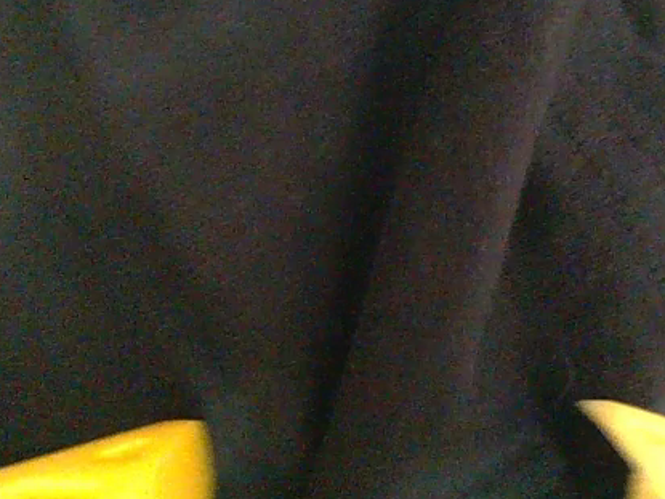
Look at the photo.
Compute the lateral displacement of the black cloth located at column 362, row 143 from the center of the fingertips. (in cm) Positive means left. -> 0.4
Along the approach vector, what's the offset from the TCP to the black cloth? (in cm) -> 2.4
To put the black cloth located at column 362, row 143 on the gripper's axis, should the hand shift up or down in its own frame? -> up
